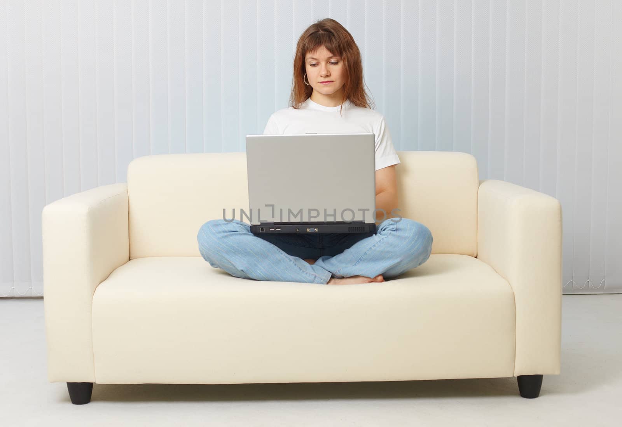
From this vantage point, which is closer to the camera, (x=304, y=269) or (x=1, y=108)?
(x=304, y=269)

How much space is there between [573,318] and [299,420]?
5.07 feet

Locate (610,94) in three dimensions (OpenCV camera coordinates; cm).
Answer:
(149, -59, 302)

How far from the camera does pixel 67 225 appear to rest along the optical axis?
1640 millimetres

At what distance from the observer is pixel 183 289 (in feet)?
5.37

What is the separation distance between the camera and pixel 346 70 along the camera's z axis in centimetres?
213

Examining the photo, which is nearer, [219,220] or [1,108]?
[219,220]

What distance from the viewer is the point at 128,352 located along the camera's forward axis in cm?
162

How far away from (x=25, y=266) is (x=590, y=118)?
2.91 m

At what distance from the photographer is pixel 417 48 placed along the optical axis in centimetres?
296

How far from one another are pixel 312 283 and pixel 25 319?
1575 mm

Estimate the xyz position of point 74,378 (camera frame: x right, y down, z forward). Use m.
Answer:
(-0.64, 0.45, 1.64)

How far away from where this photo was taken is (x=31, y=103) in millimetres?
2973

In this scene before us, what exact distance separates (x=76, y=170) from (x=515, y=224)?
2192mm

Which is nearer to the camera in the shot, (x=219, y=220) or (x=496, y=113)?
(x=219, y=220)

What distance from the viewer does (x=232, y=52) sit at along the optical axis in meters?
2.94

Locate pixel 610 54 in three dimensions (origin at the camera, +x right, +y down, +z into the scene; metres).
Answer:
(1.48, -0.79, 3.00)

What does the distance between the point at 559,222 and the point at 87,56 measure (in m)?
2.33

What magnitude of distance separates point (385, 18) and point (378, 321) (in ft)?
5.97

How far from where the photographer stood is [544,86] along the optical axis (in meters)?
2.99

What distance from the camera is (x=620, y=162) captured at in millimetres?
3041

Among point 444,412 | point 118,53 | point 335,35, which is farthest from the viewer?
point 118,53

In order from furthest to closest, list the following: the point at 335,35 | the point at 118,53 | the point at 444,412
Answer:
the point at 118,53
the point at 335,35
the point at 444,412
